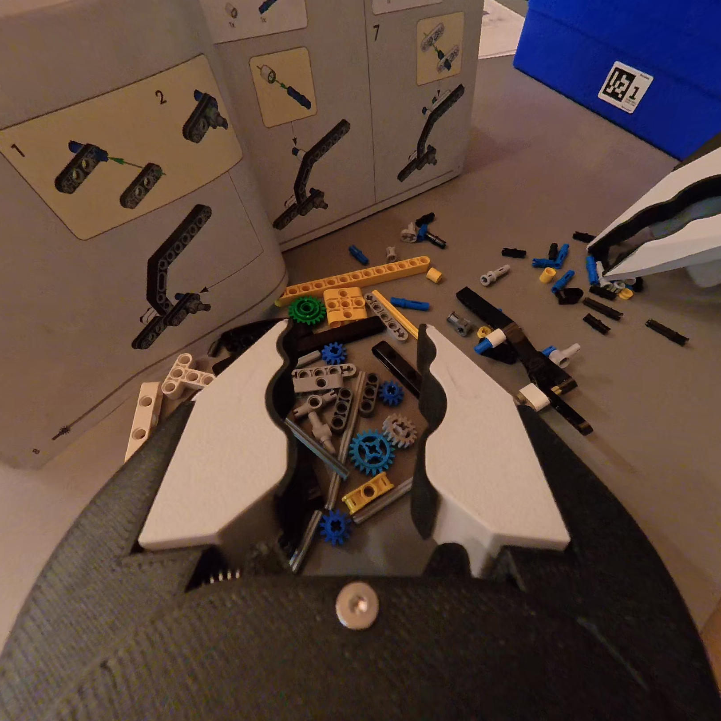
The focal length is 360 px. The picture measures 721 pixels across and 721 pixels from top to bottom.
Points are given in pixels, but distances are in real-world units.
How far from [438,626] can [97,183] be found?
16.7cm

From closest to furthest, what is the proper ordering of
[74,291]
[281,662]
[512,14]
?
1. [281,662]
2. [74,291]
3. [512,14]

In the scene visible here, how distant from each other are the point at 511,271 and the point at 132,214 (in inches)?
8.68

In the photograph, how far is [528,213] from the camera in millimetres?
281

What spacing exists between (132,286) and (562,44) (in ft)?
1.553

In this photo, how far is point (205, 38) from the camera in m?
0.139

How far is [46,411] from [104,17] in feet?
0.484

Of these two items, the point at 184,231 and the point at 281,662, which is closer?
the point at 281,662

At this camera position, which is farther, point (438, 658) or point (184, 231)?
point (184, 231)

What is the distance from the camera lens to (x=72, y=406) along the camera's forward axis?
0.163 m

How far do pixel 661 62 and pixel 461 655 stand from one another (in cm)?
47.5

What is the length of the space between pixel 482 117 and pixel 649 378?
0.962ft

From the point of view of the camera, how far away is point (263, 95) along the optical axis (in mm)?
179

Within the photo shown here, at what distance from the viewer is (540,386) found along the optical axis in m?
0.186

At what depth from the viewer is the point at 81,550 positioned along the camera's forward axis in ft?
0.199

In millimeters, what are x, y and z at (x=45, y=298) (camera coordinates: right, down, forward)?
(-121, -24, 140)

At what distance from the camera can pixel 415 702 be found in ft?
0.136

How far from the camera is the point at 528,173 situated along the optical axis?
0.309m

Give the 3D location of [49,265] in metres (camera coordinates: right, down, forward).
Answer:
(-0.116, -0.035, 0.135)

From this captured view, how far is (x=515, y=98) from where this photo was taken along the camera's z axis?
0.380m

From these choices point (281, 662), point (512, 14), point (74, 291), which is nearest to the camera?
point (281, 662)

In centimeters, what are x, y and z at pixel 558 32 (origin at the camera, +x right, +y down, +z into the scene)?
(20.3, -33.5, 36.4)
